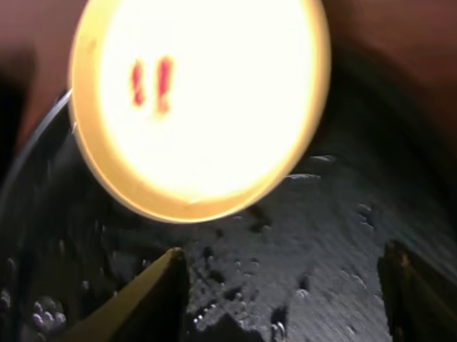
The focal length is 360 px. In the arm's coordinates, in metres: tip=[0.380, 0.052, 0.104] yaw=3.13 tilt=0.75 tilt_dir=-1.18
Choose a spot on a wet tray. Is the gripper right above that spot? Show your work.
Wet tray: pixel (367, 221)
Where the gripper would land: (343, 254)
Gap right in the image ≈ 0.014 m
Gap up in the image ≈ 0.018 m
Image right, in the arm's axes = (cos(yaw), sin(yaw)) = (cos(3.13), sin(3.13)) = (-1.000, 0.012)
Image up, in the arm's axes = (-sin(yaw), cos(yaw)) = (-0.012, -1.000)
Move = gap right × image right + gap up × image up = 0.014 × (-1.000, 0.012) + 0.018 × (-0.012, -1.000) = (-0.014, -0.018) m
New position = tip + move = (0.380, 0.052) + (-0.014, -0.018) = (0.366, 0.034) m
Distance to move = √((-0.014)² + (-0.018)²) = 0.023 m
Lined up (within 0.02 m)? 0.023 ≥ 0.02, so no
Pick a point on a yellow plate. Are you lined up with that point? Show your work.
Yellow plate: pixel (197, 79)
Where the gripper would land: (343, 254)
Gap right in the image ≈ -0.087 m
Gap up in the image ≈ 0.107 m
Image right, in the arm's axes = (cos(yaw), sin(yaw)) = (cos(3.13), sin(3.13)) = (-1.000, 0.012)
Image up, in the arm's axes = (-sin(yaw), cos(yaw)) = (-0.012, -1.000)
Move = gap right × image right + gap up × image up = -0.087 × (-1.000, 0.012) + 0.107 × (-0.012, -1.000) = (0.086, -0.108) m
New position = tip + move = (0.380, 0.052) + (0.086, -0.108) = (0.466, -0.056) m
Distance to move = √(0.086² + (-0.108)²) = 0.138 m
Lined up (within 0.02 m)? 0.138 ≥ 0.02, so no
